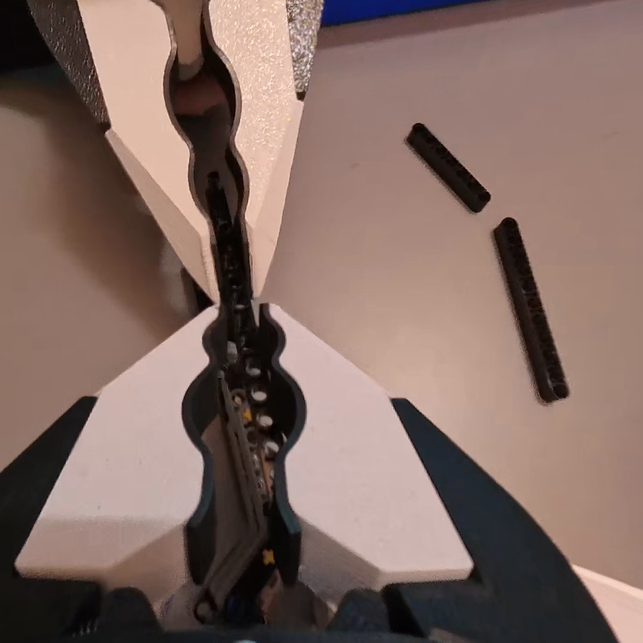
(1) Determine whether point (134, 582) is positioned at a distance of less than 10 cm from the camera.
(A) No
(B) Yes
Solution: (B)
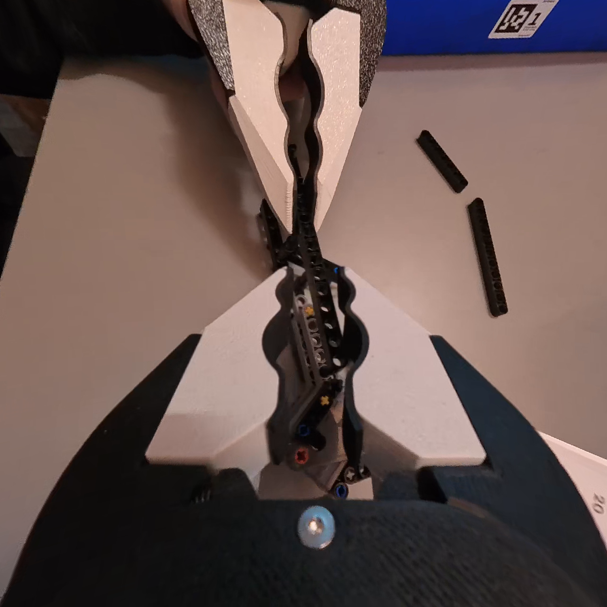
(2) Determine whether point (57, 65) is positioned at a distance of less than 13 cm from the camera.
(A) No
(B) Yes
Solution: (A)
